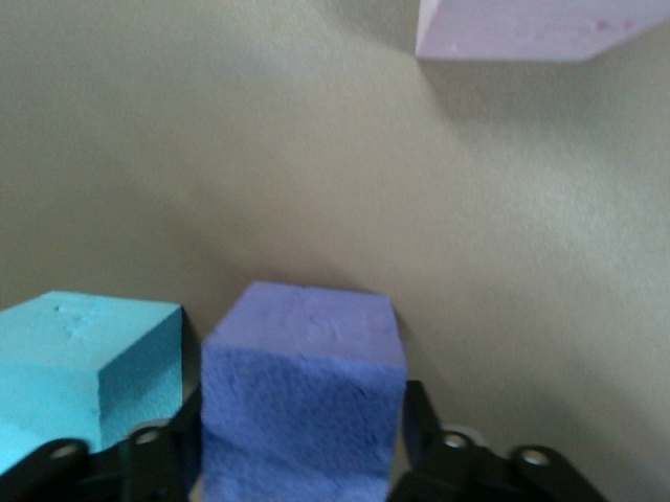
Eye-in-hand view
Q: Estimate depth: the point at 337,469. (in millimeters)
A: 118 millimeters
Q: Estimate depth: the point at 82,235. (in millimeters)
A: 175 millimeters
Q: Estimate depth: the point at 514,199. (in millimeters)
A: 158 millimeters
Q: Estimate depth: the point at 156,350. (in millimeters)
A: 160 millimeters
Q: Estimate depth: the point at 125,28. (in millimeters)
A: 153 millimeters
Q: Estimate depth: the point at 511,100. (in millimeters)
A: 149 millimeters
